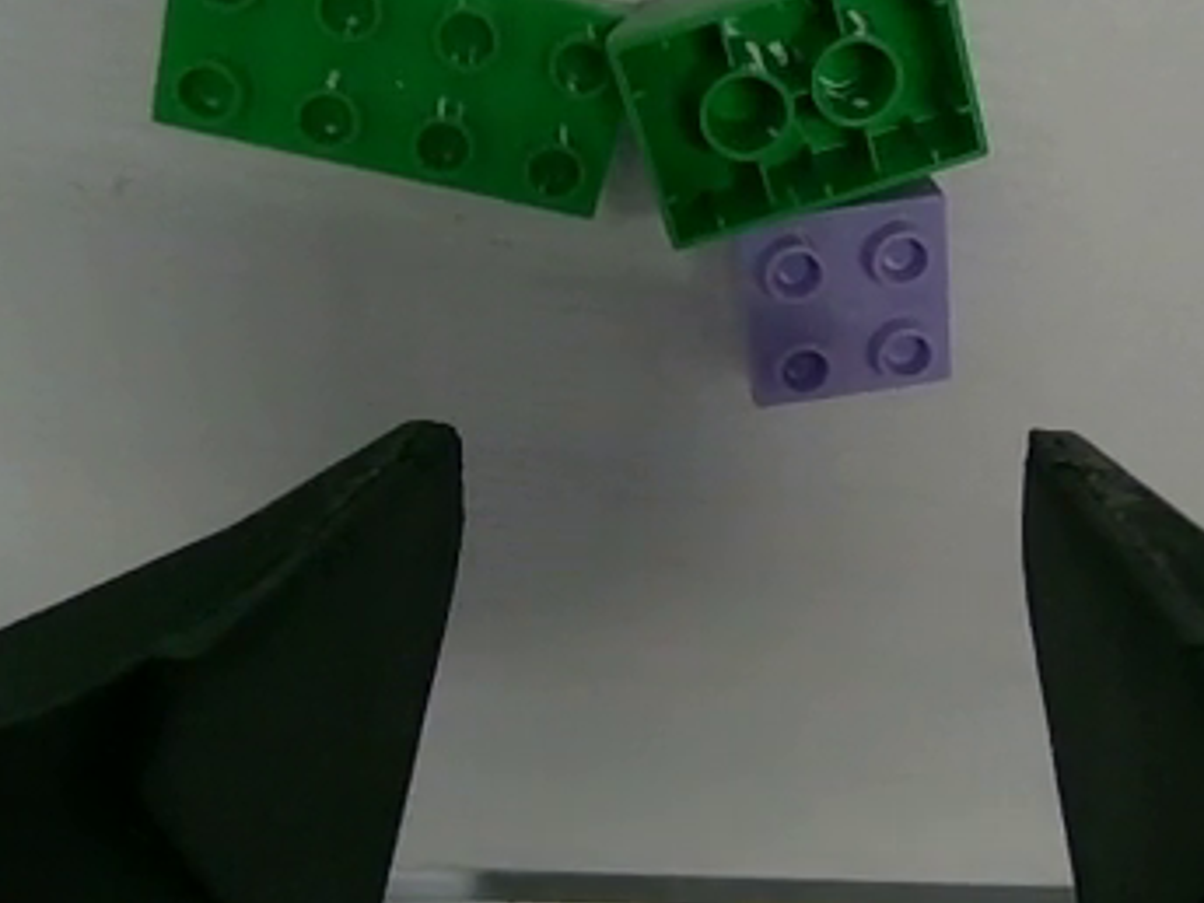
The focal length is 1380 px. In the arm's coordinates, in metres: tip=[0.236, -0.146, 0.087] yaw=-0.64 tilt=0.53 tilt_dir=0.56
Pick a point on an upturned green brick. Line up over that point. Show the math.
Upturned green brick: at (810, 96)
Where the gripper would land: (658, 231)
Gap right in the image ≈ 0.020 m
Gap up in the image ≈ 0.025 m
Image right, in the arm's axes = (cos(yaw), sin(yaw)) = (cos(-0.64), sin(-0.64)) = (0.802, -0.597)
Image up, in the arm's axes = (-sin(yaw), cos(yaw)) = (0.597, 0.802)
Move = gap right × image right + gap up × image up = 0.020 × (0.802, -0.597) + 0.025 × (0.597, 0.802) = (0.031, 0.008) m
New position = tip + move = (0.236, -0.146) + (0.031, 0.008) = (0.267, -0.138) m
Length of the move = √(0.031² + 0.008²) = 0.032 m
Lined up to begin with (within 0.02 m)? 0.032 ≥ 0.02, so no
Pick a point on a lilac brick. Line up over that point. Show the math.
Lilac brick: at (848, 309)
Where the gripper would land: (658, 231)
Gap right in the image ≈ 0.025 m
Gap up in the image ≈ -0.007 m
Image right, in the arm's axes = (cos(yaw), sin(yaw)) = (cos(-0.64), sin(-0.64)) = (0.802, -0.597)
Image up, in the arm's axes = (-sin(yaw), cos(yaw)) = (0.597, 0.802)
Move = gap right × image right + gap up × image up = 0.025 × (0.802, -0.597) + (-0.007) × (0.597, 0.802) = (0.016, -0.021) m
New position = tip + move = (0.236, -0.146) + (0.016, -0.021) = (0.252, -0.167) m
Length of the move = √(0.016² + (-0.021)²) = 0.026 m
Lined up to begin with (within 0.02 m)? 0.026 ≥ 0.02, so no
